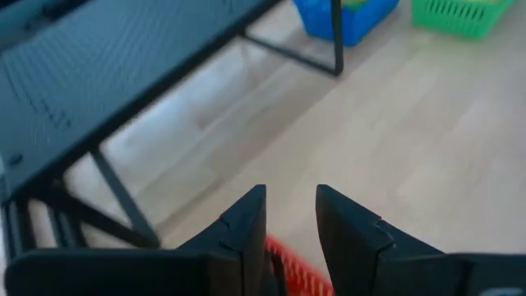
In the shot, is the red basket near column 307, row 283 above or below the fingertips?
below
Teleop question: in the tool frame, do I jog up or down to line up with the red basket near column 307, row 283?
down
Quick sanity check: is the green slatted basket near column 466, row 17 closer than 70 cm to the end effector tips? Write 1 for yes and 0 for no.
1
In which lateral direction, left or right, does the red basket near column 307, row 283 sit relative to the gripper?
right
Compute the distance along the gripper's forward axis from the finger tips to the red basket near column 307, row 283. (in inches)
2.1
